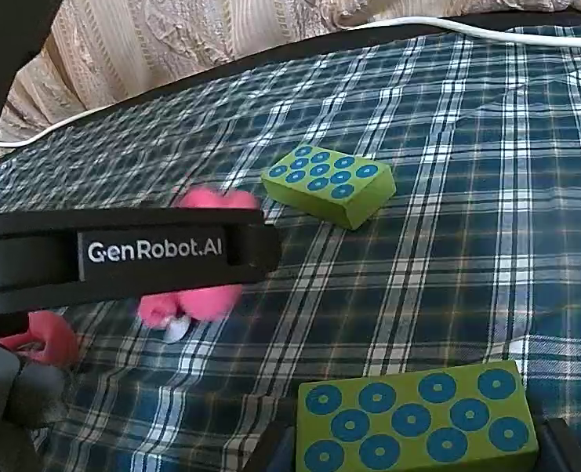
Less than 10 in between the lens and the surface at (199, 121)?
No

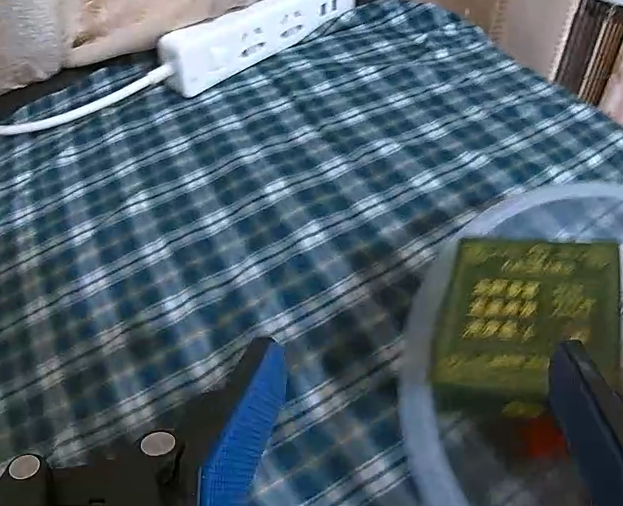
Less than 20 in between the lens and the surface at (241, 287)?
Yes

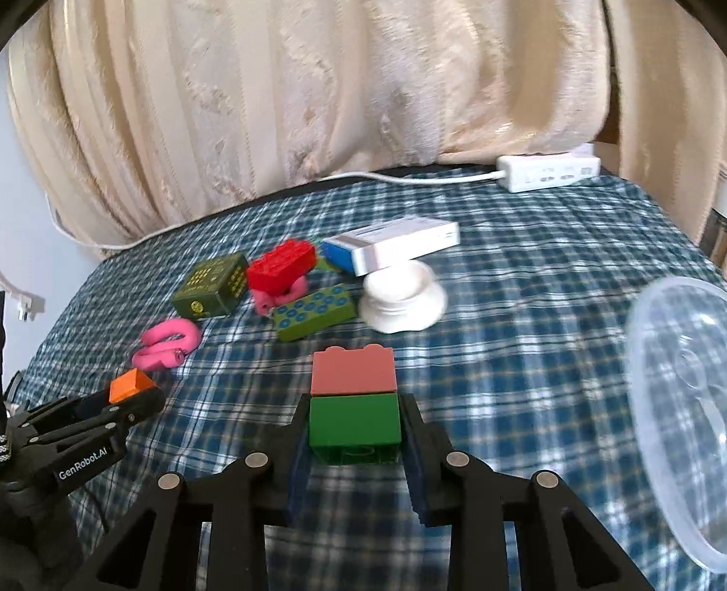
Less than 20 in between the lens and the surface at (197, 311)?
Yes

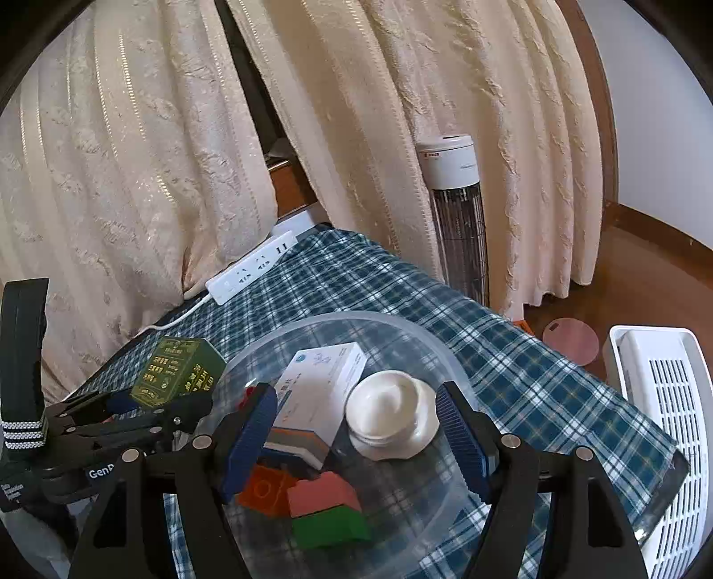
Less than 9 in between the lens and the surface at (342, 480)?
Yes

